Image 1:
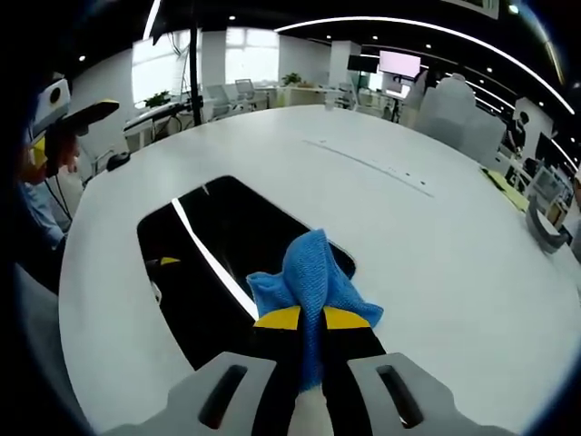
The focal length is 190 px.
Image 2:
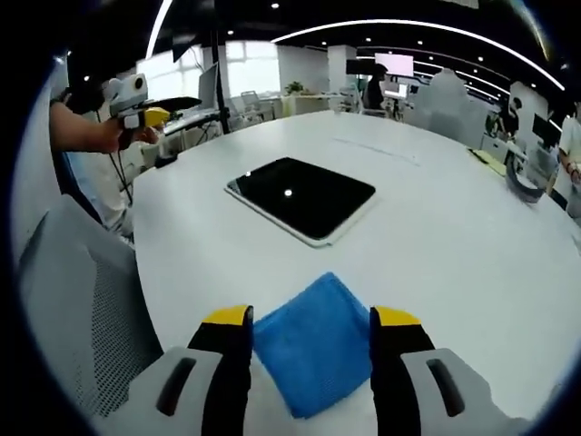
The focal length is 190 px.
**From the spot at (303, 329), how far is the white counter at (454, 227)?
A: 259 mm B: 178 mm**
A: 259 mm

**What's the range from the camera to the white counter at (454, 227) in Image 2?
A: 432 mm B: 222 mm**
B: 222 mm

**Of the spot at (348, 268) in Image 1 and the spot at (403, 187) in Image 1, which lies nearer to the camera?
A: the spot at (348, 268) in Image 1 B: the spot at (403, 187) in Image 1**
A: the spot at (348, 268) in Image 1

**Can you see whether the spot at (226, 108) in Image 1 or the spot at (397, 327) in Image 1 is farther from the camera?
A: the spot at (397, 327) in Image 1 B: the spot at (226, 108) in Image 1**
B: the spot at (226, 108) in Image 1

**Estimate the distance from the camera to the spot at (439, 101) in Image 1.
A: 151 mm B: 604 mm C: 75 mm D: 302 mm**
B: 604 mm

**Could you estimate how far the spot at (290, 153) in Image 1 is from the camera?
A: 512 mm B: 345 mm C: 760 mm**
B: 345 mm

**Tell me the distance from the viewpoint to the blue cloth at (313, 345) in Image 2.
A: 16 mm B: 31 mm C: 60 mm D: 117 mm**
D: 117 mm

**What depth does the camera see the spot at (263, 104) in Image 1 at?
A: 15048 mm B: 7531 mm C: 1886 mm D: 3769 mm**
D: 3769 mm

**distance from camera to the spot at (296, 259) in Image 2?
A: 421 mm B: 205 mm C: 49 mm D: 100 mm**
B: 205 mm

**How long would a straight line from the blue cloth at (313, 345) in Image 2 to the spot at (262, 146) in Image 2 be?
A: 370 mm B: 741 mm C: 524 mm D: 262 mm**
C: 524 mm

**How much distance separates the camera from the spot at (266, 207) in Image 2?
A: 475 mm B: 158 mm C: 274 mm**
C: 274 mm

